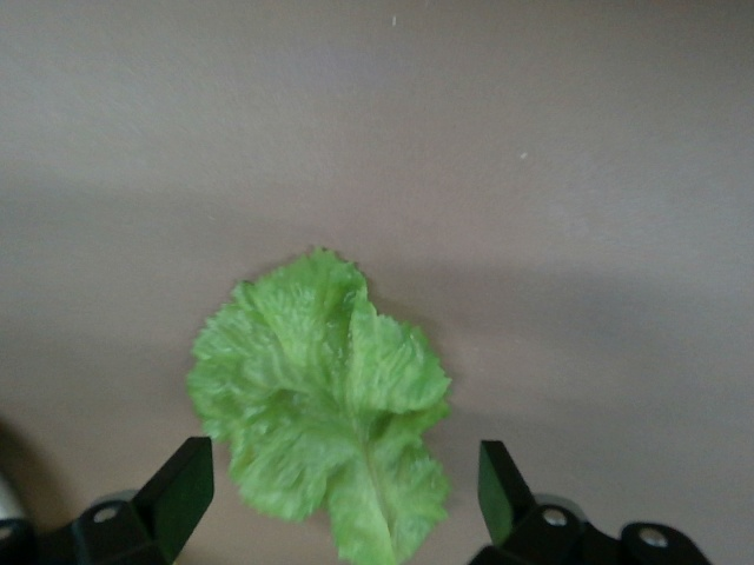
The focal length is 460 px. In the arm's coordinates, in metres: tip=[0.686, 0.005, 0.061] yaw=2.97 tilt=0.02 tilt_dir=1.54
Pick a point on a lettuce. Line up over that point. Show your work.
Lettuce: at (323, 391)
Where the gripper would land: (355, 399)
Gap right in the image ≈ -0.015 m
Gap up in the image ≈ 0.003 m
Image right, in the arm's axes = (cos(yaw), sin(yaw)) = (cos(2.97), sin(2.97)) = (-0.985, 0.171)
Image up, in the arm's axes = (-sin(yaw), cos(yaw)) = (-0.171, -0.985)
Move = gap right × image right + gap up × image up = -0.015 × (-0.985, 0.171) + 0.003 × (-0.171, -0.985) = (0.014, -0.006) m
New position = tip + move = (0.686, 0.005) + (0.014, -0.006) = (0.700, -0.001) m
Distance to move = √(0.014² + (-0.006)²) = 0.015 m
Lined up already (within 0.02 m)? 0.015 < 0.02, so yes
